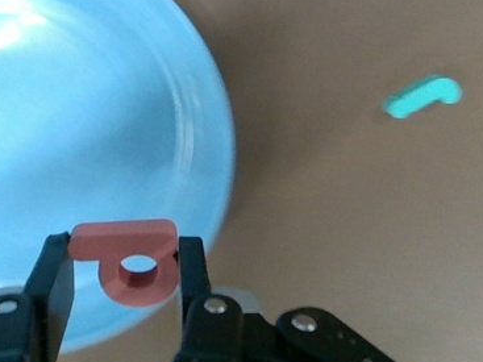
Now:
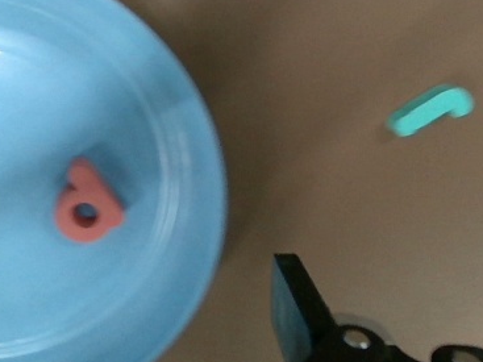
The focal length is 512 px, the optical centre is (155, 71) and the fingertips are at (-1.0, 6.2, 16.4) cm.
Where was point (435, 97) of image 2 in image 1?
[428, 85]
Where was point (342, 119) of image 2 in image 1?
[343, 100]
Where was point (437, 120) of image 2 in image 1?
[428, 106]
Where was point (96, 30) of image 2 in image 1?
[131, 7]
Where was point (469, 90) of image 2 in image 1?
[458, 81]
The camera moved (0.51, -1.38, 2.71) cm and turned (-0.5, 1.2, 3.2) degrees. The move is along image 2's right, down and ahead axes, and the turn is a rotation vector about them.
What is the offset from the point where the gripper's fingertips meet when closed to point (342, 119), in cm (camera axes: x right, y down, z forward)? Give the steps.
Same point in image 1: (343, 100)
Lens distortion: small
With the camera's turn undone = (343, 100) rotated by (0.5, -1.2, -3.2) degrees = (332, 85)
Shift in y = 85 − 119 = -34 px
Pixels from centre = 85 − 71 = 14 px
Depth = (focal length × move down − pixels from centre × move ahead) ÷ shift = (512 × (-1.38) − 14 × 2.71) ÷ (-34) = (-706.56 − 37.94) ÷ (-34) = -744.5 ÷ (-34) = 21.9 cm
Right of the camera = (x − centre x) × depth ÷ focal length = (342 − 155) × 21.9 ÷ 512 = 8.0 cm
Down from the camera = (y − centre y) × depth ÷ focal length = (119 − 71) × 21.9 ÷ 512 = 2.1 cm
From the fingertips = (right, down, depth) − fingertips = (8.0, 2.1, 21.9) − (-1.0, 6.2, 16.4) = (9.0, -4.1, 5.5) cm
If I closed now, would that point be between the fingertips? no
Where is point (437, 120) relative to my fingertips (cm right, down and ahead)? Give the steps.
Same point in image 1: (428, 106)
Lens distortion: small
With the camera's turn undone = (428, 106) rotated by (0.5, -1.2, -3.2) degrees = (416, 86)
Shift in y = 86 − 120 = -34 px
Pixels from centre = 86 − 71 = 15 px
Depth = (focal length × move down − pixels from centre × move ahead) ÷ shift = (512 × (-1.38) − 15 × 2.71) ÷ (-34) = (-706.56 − 40.65) ÷ (-34) = -747.21 ÷ (-34) = 22.0 cm
Right of the camera = (x − centre x) × depth ÷ focal length = (437 − 155) × 22.0 ÷ 512 = 12.1 cm
Down from the camera = (y − centre y) × depth ÷ focal length = (120 − 71) × 22.0 ÷ 512 = 2.1 cm
From the fingertips = (right, down, depth) − fingertips = (12.1, 2.1, 22.0) − (-1.0, 6.2, 16.4) = (13.1, -4.1, 5.6) cm
If I closed now, would that point be between the fingertips? no
